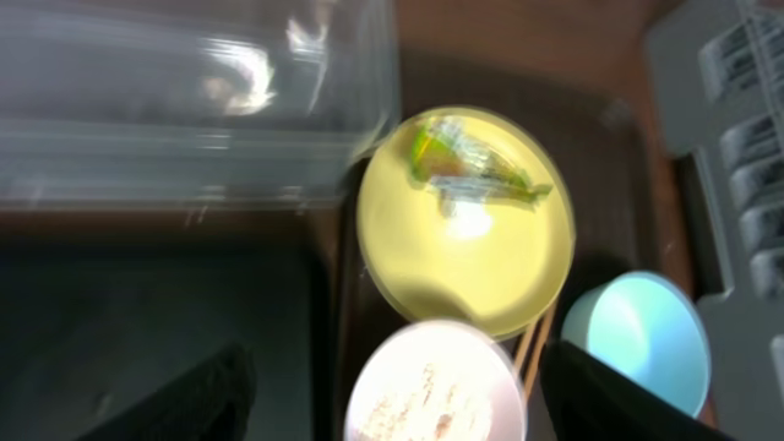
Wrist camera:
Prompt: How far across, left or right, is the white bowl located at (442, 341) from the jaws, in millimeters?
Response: 34 mm to the right.

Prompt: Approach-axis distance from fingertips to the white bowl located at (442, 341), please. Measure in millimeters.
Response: Approximately 142 mm.

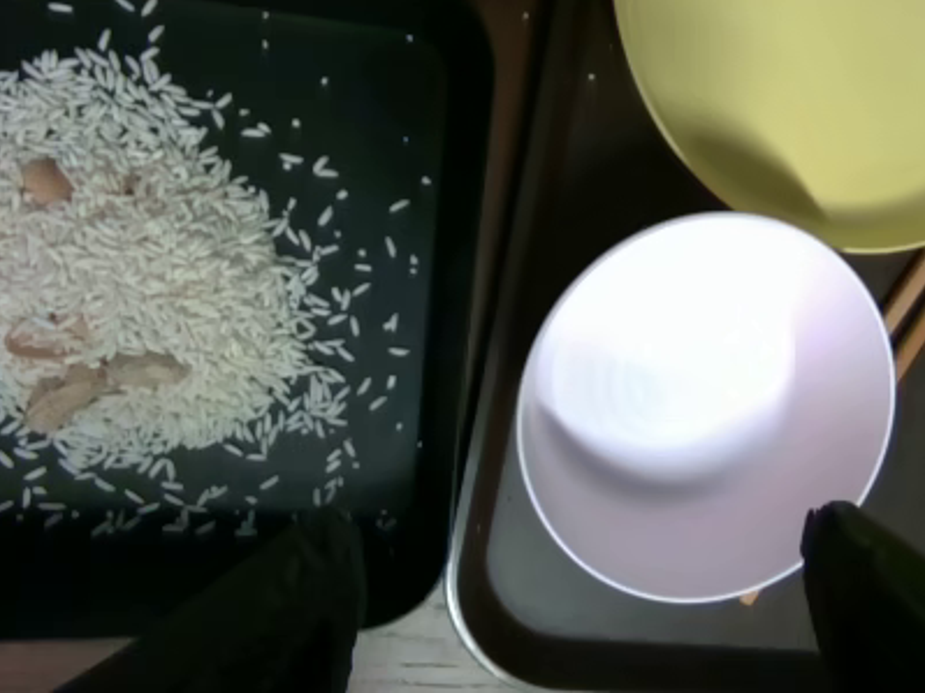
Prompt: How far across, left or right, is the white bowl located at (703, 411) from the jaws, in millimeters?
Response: 45 mm to the right.

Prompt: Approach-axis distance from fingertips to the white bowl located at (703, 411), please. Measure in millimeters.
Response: Approximately 151 mm.

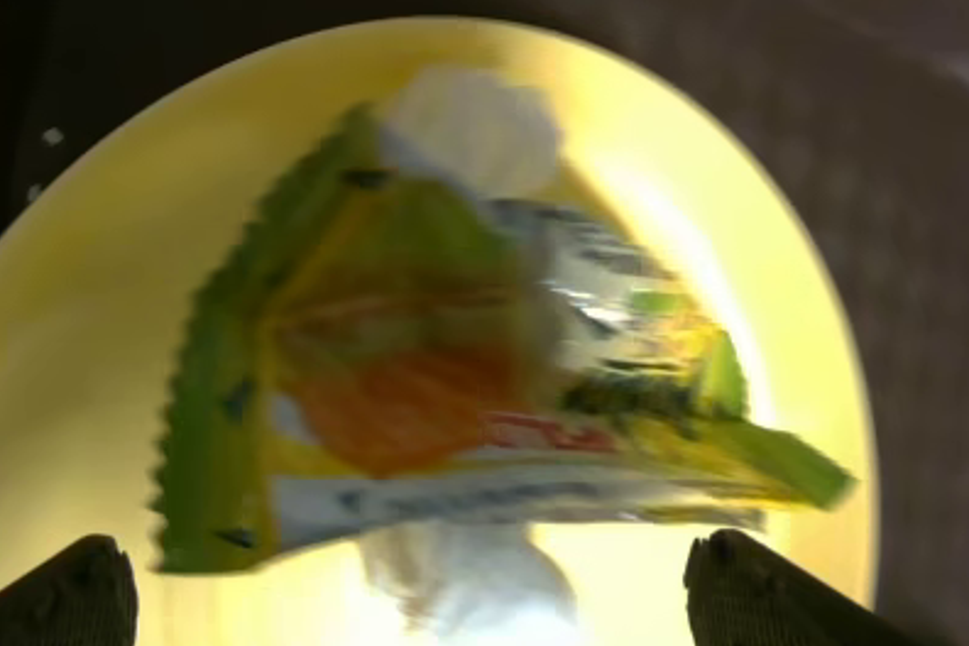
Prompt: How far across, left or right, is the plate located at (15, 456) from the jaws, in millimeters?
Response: 53 mm to the left.

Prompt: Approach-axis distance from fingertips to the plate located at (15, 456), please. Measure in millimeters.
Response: Approximately 18 mm.

